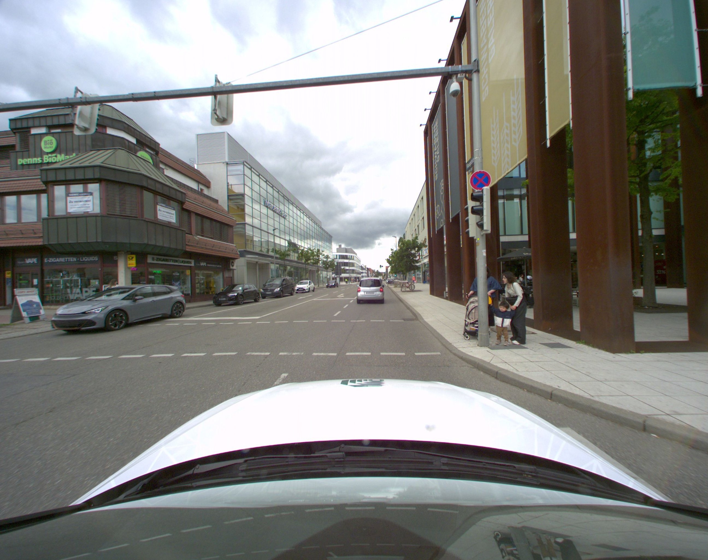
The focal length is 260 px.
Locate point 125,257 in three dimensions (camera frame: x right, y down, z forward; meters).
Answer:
(-13.19, -1.18, 14.95)

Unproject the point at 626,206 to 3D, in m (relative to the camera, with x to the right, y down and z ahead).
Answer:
(4.78, -1.26, 4.74)

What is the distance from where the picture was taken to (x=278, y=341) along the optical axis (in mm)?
6439

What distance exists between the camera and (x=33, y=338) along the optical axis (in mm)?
8194

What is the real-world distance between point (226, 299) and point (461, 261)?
1452 centimetres

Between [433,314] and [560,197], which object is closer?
[560,197]

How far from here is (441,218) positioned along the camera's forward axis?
17.0m

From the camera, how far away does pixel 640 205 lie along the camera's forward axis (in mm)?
10617

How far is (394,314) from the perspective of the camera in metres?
10.7

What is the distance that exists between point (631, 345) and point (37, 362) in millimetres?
11555

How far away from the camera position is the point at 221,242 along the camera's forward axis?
2350cm

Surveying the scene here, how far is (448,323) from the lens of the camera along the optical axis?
26.8 feet

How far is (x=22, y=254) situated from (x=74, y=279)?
3.99 meters

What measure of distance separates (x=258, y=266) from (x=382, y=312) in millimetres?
34322

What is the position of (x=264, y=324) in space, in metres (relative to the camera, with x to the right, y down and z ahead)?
(-3.27, 1.58, 9.22)

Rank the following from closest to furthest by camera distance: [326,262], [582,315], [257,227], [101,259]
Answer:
1. [582,315]
2. [101,259]
3. [257,227]
4. [326,262]

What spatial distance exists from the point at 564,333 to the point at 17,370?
11335 mm

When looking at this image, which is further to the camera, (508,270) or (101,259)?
(101,259)

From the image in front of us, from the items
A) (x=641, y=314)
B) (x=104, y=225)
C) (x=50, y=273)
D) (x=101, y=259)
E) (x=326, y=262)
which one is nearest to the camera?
(x=641, y=314)

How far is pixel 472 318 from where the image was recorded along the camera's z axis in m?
6.25

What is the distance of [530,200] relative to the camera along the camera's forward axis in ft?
22.9

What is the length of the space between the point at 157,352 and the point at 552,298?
943 cm

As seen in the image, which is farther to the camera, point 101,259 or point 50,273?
point 50,273
